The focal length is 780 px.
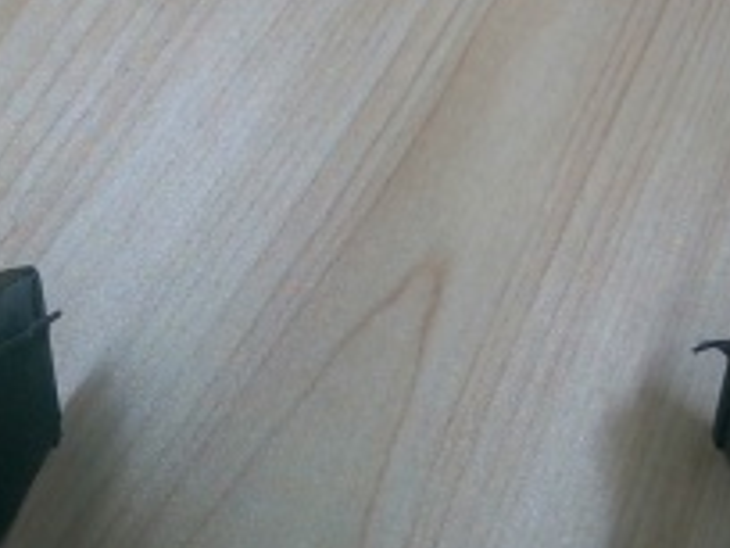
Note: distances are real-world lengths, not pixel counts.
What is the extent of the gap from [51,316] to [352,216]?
44 millimetres

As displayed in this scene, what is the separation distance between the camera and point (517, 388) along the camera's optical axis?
0.339 feet

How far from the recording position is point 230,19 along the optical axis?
0.130 meters

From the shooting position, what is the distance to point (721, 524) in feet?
0.317

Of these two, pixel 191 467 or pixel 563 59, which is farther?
pixel 563 59

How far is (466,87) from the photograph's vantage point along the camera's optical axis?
0.126 metres

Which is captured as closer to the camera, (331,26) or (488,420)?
(488,420)

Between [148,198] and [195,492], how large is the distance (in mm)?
44

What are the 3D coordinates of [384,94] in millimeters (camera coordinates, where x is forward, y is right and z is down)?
(125, 3, -28)

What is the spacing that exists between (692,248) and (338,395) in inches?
2.20

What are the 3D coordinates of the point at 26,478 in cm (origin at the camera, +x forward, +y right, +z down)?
(8.8, -4.0, 2.4)

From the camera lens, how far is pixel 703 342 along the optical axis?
0.355 ft

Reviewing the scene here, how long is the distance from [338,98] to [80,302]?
5.0 centimetres

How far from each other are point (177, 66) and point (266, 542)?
2.99 inches

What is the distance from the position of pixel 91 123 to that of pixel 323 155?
0.036 metres

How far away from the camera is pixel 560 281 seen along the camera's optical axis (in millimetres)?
111

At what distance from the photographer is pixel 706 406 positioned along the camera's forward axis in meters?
0.104

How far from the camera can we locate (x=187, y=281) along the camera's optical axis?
4.26 inches

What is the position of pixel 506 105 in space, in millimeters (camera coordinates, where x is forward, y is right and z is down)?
(125, 22, -26)

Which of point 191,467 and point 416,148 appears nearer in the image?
point 191,467

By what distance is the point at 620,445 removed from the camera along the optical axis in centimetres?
10.1
